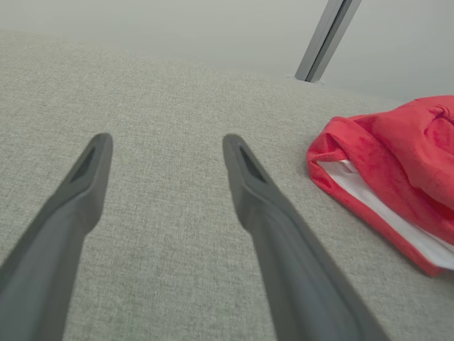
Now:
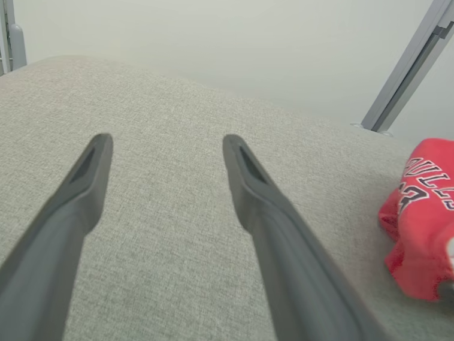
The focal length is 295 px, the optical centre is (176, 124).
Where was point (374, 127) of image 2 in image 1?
[308, 78]
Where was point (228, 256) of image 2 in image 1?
[136, 224]
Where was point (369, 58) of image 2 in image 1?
[297, 9]
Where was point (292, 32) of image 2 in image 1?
out of view
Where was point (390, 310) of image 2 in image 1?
hidden
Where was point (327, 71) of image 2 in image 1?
[258, 25]
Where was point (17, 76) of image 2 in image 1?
out of view
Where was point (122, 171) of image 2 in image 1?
[18, 149]
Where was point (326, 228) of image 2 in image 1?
hidden
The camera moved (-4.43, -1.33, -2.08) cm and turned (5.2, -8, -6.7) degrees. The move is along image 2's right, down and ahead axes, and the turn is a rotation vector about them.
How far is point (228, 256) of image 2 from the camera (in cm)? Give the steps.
Same point in image 1: (136, 224)
Lens distortion: small
Without the rotation = (136, 224) rotated by (-5.2, 8, 6.7) degrees = (163, 250)
Parallax in x = 163 - 228 = -65 px
Pixels from centre = 163 - 176 = -13 px
Depth = (focal length * move right - pixels from centre * move ahead) / parallax = (295 * (-4.43) - (-13) * (-2.08)) / (-65) = (-1306.85 - 27.04) / (-65) = -1333.89 / (-65) = 20.5 cm
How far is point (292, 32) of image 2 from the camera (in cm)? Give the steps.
Same point in image 1: out of view, so can't triangulate
Estimated depth ~ 63.9 cm
